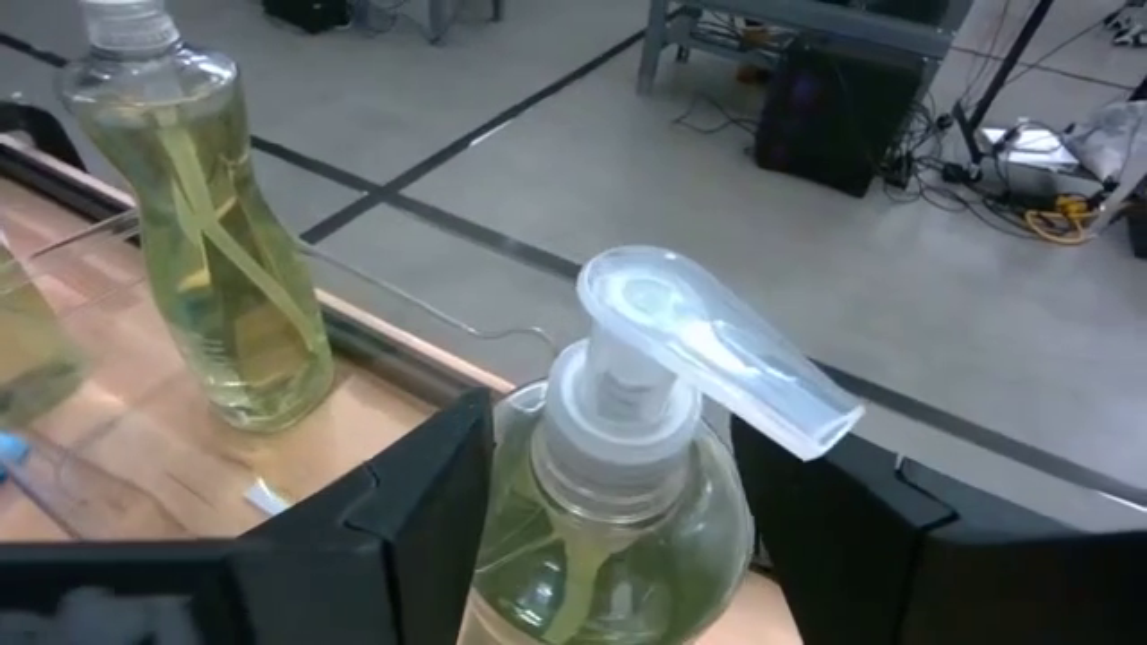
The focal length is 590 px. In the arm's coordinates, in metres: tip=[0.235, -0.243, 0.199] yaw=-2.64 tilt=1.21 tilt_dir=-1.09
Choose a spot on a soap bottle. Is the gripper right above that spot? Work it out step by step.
Soap bottle: pixel (615, 549)
Where the gripper would land: (627, 420)
Error right in the image ~ -0.002 m
Error up in the image ~ -0.021 m
Image right, in the arm's axes = (cos(yaw), sin(yaw)) = (cos(-2.64), sin(-2.64)) = (-0.877, -0.481)
Image up, in the arm's axes = (-sin(yaw), cos(yaw)) = (0.481, -0.877)
Move = error right * image right + error up * image up = -0.002 * (-0.877, -0.481) + (-0.021) * (0.481, -0.877) = (-0.008, 0.019) m
Goal = tip + move = (0.235, -0.243) + (-0.008, 0.019) = (0.227, -0.224) m
Distance to move = sqrt((-0.008)**2 + 0.019**2) = 0.021 m
Lined up (within 0.02 m)? 0.021 >= 0.02, so no
